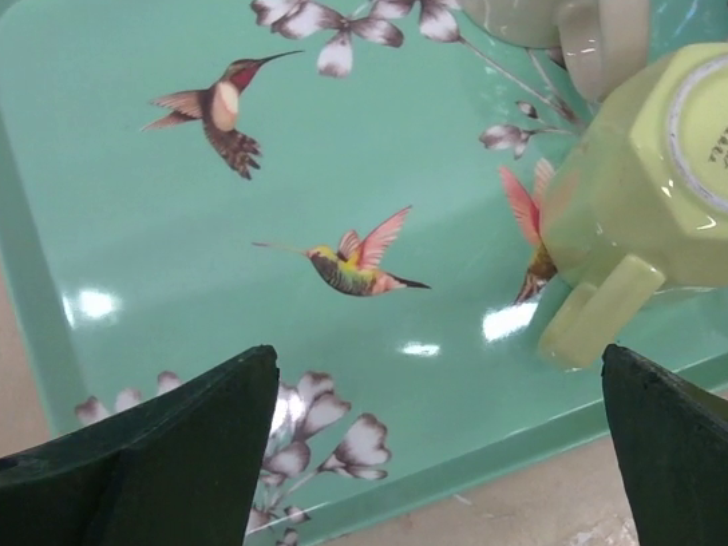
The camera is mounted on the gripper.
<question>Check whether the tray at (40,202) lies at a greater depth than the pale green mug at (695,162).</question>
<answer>yes</answer>
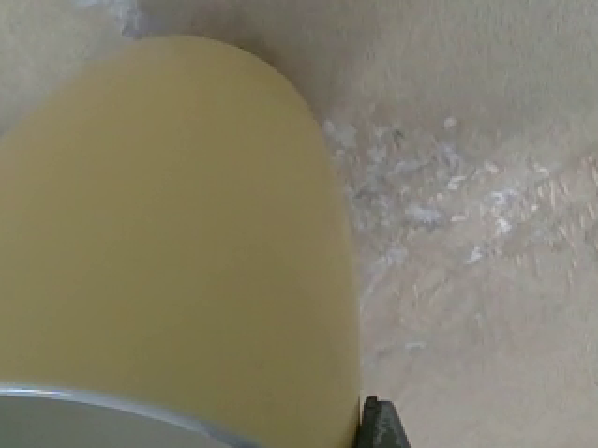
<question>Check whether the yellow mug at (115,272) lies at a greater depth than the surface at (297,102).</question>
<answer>no</answer>
